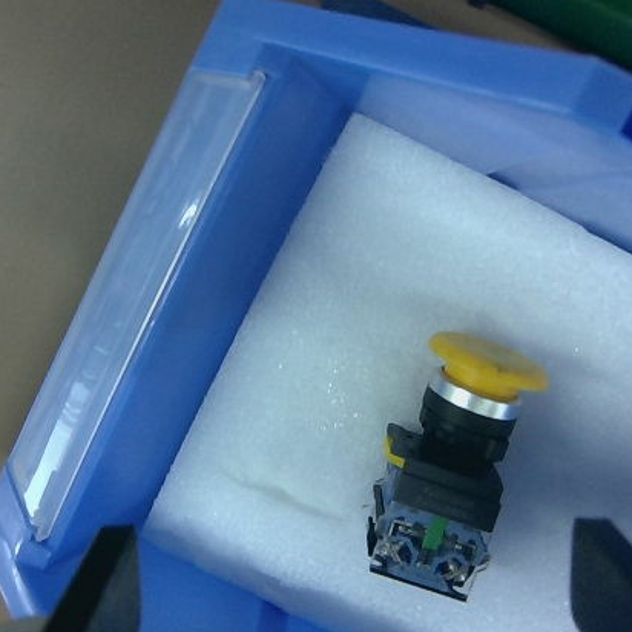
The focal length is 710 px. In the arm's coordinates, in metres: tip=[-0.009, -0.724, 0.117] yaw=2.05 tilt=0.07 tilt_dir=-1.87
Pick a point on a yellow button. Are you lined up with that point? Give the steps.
Yellow button: at (479, 365)
Going straight down, the gripper lands at: (344, 430)
Offset right in the image ≈ 0.040 m
Offset up in the image ≈ 0.029 m
Image right, in the arm's axes = (cos(yaw), sin(yaw)) = (cos(2.05), sin(2.05)) = (-0.461, 0.887)
Image up, in the arm's axes = (-sin(yaw), cos(yaw)) = (-0.887, -0.461)
Move = offset right · image right + offset up · image up = 0.040 · (-0.461, 0.887) + 0.029 · (-0.887, -0.461) = (-0.044, 0.022) m
Goal = tip + move = (-0.009, -0.724) + (-0.044, 0.022) = (-0.053, -0.702) m
Distance to move = √((-0.044)² + 0.022²) = 0.049 m
Lined up (within 0.02 m)? 0.049 ≥ 0.02, so no
